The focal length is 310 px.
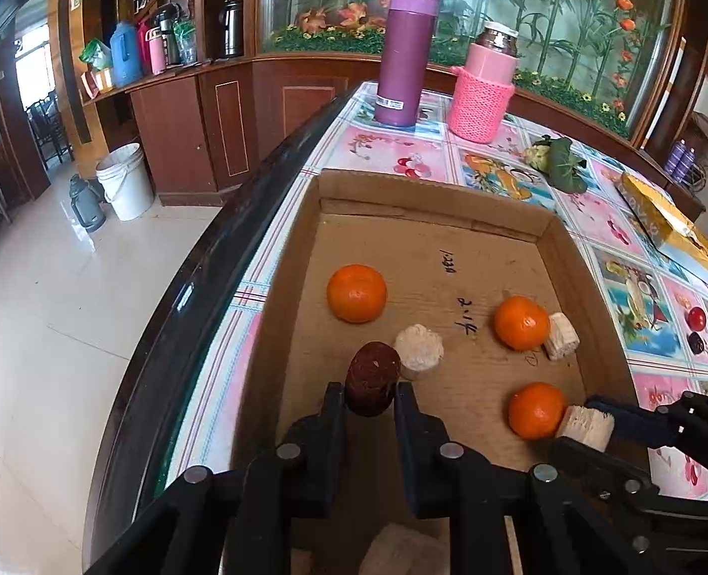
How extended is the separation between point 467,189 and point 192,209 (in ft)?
5.097

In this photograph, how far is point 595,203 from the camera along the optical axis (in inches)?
12.97

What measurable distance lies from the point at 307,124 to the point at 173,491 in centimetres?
42.3

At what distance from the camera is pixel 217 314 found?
0.589 feet

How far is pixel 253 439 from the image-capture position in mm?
113

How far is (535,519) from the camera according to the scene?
47mm

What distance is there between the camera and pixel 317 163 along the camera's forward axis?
0.961 feet

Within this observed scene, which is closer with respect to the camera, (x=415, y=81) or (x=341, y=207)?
(x=341, y=207)

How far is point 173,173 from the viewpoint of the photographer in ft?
4.248

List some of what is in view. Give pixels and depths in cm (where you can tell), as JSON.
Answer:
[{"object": "shallow cardboard box", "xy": [562, 239], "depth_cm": 20.8}, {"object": "yellow tray", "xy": [673, 226]}, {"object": "pink knit-covered flask", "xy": [485, 91], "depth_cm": 31.8}, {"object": "dark red date", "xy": [373, 377], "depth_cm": 11.5}, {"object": "purple flask", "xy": [404, 53], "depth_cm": 31.1}]

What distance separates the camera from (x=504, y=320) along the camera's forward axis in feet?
0.524

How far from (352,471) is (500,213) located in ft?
0.710

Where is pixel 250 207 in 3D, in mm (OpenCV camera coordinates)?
(-88, -69, 248)

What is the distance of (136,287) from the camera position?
1105 millimetres

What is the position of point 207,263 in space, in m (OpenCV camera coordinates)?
(-0.106, -0.018, 0.206)

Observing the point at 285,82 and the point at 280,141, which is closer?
the point at 285,82

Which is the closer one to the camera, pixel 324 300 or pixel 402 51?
pixel 324 300

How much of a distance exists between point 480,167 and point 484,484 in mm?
355
